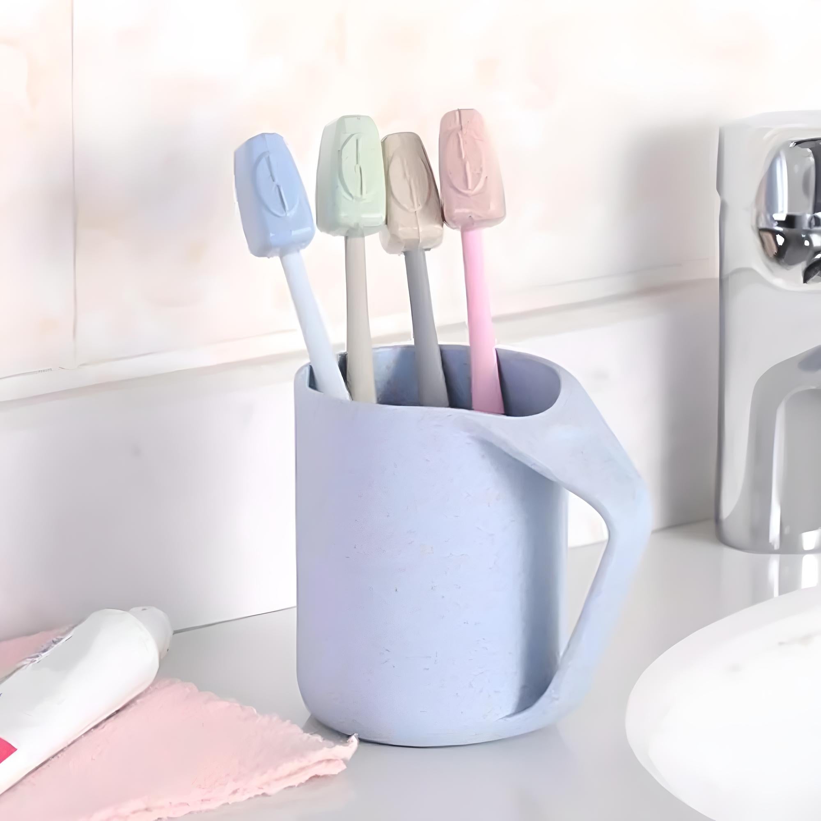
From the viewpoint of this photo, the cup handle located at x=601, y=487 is 53.3 cm away.
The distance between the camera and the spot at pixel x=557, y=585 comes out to 57.1 cm.
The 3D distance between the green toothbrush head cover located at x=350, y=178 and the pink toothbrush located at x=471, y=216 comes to 4.2 cm.
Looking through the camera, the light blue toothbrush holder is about 54.3 cm away.
